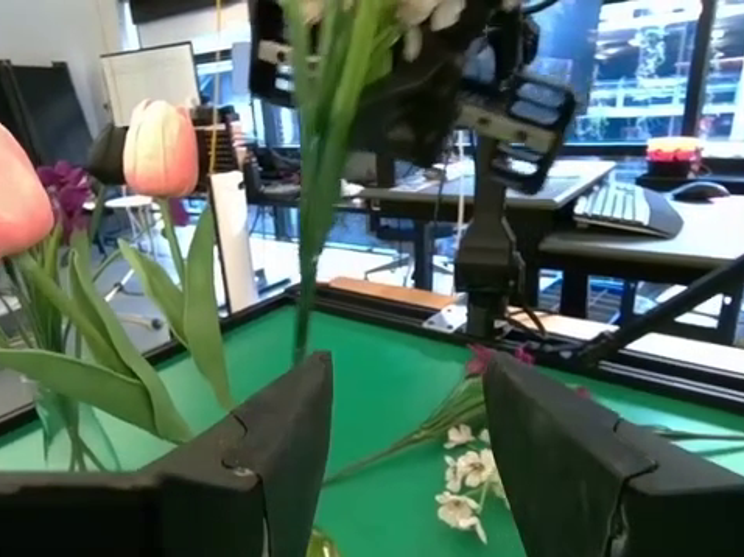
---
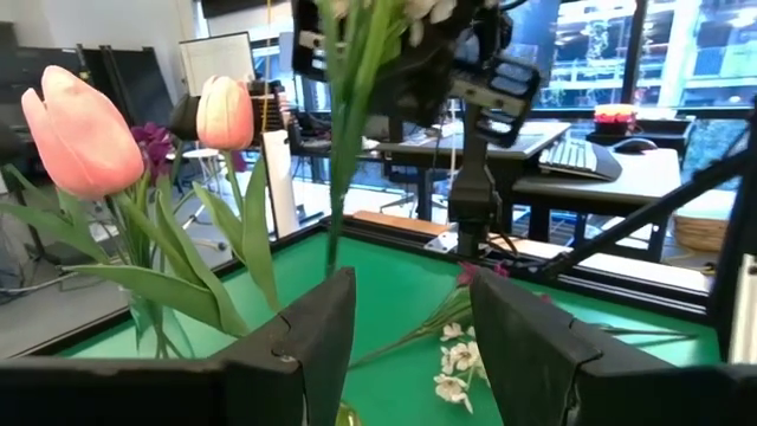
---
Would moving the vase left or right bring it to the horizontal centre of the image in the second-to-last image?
right
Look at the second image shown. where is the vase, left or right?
left
